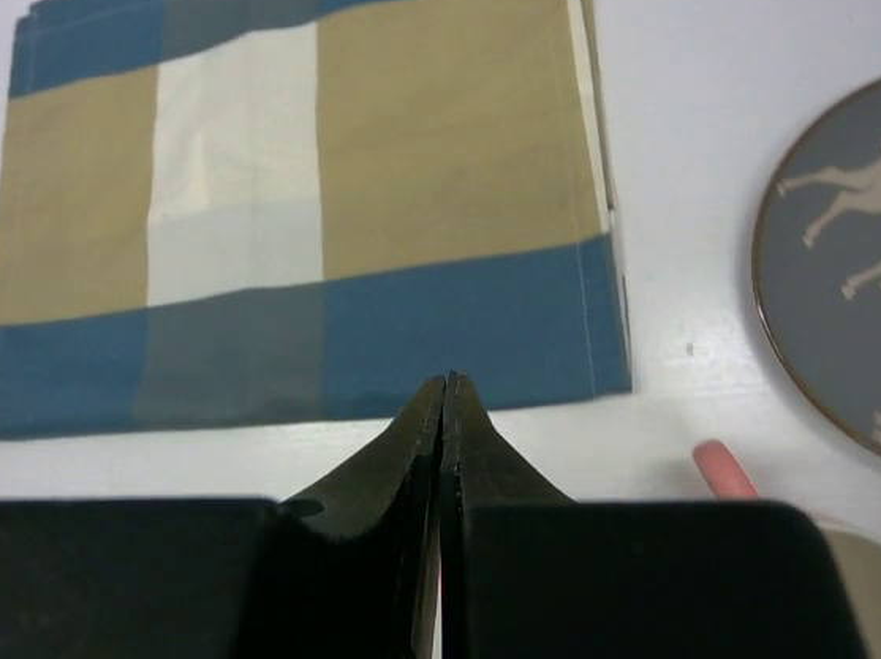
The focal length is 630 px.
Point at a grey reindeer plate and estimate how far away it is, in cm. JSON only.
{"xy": [862, 264], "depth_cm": 31.5}
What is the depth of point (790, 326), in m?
0.313
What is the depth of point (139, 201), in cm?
45.2
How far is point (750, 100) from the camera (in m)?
0.353
